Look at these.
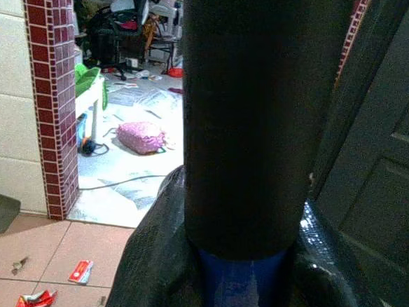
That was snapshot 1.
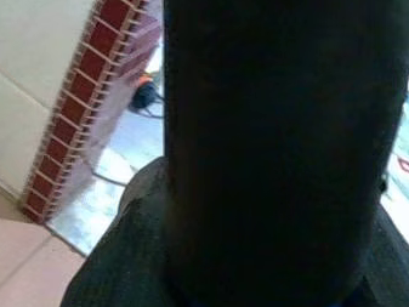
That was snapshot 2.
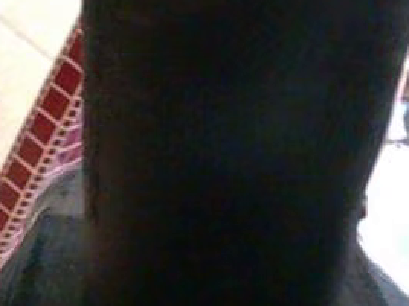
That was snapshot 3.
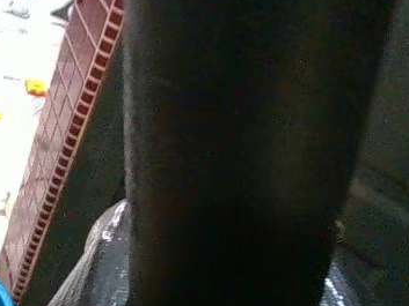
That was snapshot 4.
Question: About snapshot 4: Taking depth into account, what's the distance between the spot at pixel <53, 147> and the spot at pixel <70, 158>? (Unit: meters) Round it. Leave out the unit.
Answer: 0.07

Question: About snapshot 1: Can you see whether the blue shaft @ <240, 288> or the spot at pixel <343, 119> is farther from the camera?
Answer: spot at pixel <343, 119>

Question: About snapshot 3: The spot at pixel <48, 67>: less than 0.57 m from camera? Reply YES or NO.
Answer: NO.

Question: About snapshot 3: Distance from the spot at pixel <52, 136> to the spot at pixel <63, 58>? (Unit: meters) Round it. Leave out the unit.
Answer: 0.13

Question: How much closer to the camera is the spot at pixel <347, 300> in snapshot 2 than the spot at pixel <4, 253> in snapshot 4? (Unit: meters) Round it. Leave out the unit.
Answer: 0.88

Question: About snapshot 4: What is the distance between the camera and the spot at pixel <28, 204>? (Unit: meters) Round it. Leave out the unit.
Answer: 0.83

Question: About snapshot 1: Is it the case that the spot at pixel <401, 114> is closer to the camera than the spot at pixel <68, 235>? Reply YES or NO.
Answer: YES.

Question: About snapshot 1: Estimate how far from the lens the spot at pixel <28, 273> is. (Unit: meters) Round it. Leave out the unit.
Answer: 0.92

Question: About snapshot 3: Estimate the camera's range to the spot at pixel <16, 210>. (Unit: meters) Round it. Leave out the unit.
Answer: 1.03

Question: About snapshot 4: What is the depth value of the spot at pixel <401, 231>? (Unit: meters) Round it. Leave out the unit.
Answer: 0.62

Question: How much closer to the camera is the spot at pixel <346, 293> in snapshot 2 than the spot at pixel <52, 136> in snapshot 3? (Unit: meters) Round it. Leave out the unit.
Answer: 0.90

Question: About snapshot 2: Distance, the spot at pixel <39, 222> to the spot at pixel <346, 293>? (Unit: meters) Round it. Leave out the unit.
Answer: 0.99

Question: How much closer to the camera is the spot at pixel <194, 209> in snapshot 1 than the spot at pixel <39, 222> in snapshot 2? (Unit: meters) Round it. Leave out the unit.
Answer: 0.92

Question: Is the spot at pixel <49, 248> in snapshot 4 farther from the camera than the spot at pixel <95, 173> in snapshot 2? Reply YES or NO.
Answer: NO.

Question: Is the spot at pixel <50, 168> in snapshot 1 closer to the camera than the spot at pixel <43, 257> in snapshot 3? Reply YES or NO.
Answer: NO.

